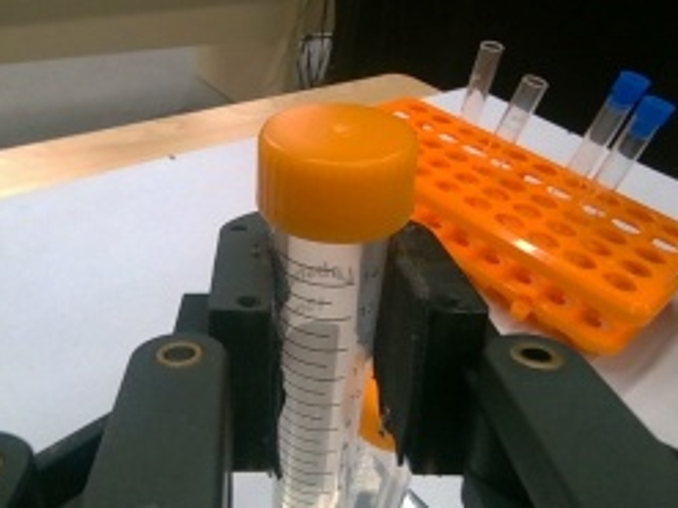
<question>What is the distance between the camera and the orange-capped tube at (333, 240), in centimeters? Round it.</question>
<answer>roughly 8 cm</answer>
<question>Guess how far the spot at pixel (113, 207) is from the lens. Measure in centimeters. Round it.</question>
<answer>roughly 39 cm</answer>
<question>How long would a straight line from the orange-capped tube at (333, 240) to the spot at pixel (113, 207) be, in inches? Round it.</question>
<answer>roughly 13 in</answer>
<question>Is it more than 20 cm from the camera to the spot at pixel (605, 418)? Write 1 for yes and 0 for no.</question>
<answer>0</answer>
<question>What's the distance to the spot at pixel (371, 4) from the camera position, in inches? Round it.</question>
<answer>roughly 59 in</answer>
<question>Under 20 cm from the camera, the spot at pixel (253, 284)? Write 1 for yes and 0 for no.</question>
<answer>1</answer>
